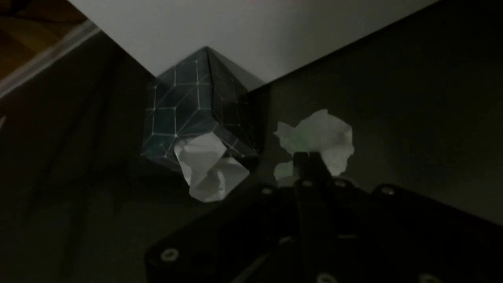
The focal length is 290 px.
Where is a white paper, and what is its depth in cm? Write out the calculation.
Pixel: (213, 173)
Endpoints: (180, 140), (228, 193)
Size in the image = √((228 - 180)² + (193 - 140)²) = 72 px
Physical size ≈ 8.8 cm
Distance = focal length × physical size / size in the image = 290 × 8.8 / 72 = 35.4 cm
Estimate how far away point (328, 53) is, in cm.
43.2
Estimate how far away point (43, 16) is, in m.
1.029
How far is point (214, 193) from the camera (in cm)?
34.6
